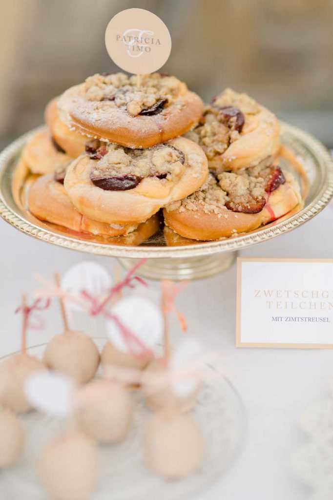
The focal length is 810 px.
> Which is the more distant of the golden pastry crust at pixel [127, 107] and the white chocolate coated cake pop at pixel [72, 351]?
The golden pastry crust is further away.
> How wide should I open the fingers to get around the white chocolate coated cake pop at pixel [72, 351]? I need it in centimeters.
About 3.5 cm across.
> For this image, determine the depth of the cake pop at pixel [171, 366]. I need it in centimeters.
51.2 cm.
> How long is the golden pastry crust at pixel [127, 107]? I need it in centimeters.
I'd guess 12.0 cm.
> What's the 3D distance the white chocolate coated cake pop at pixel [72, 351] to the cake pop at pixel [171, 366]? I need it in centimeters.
Approximately 7.7 cm.
